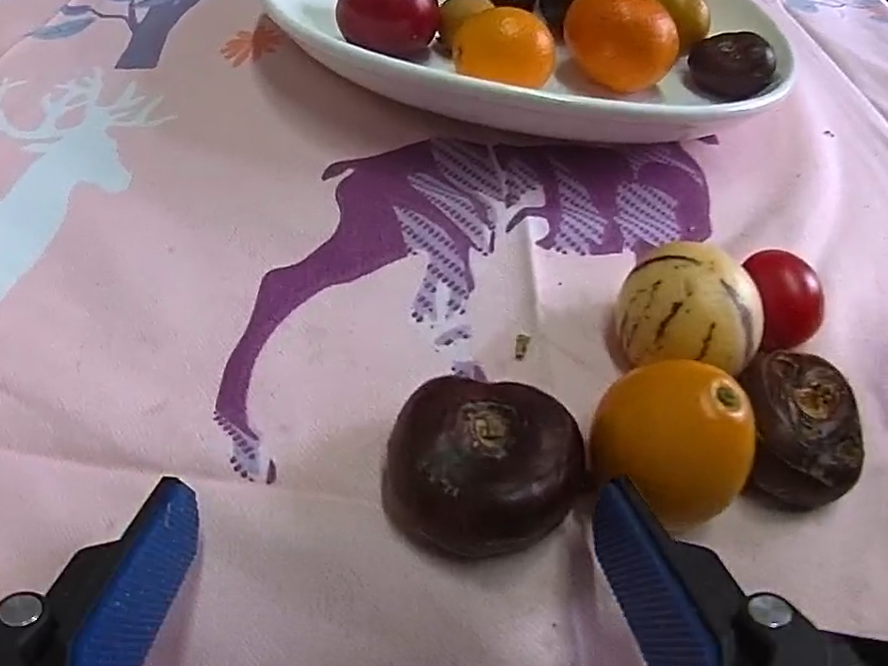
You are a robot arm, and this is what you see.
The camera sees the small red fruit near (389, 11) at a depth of 0.214 m.
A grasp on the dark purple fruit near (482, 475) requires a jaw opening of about 0.041 m.
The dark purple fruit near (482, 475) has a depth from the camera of 0.117 m.
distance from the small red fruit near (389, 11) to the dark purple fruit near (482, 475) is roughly 0.181 m
